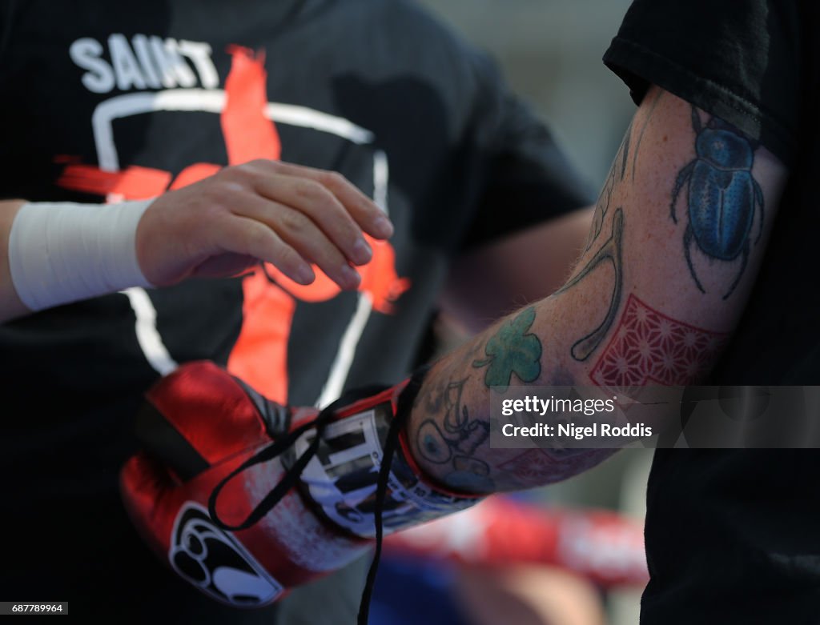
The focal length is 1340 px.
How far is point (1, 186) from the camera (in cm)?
114.6
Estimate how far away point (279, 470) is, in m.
0.995
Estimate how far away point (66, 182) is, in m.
1.155
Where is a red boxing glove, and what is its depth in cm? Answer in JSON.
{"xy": [268, 482], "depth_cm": 99.3}
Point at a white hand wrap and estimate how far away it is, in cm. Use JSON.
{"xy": [74, 250], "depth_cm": 101.9}
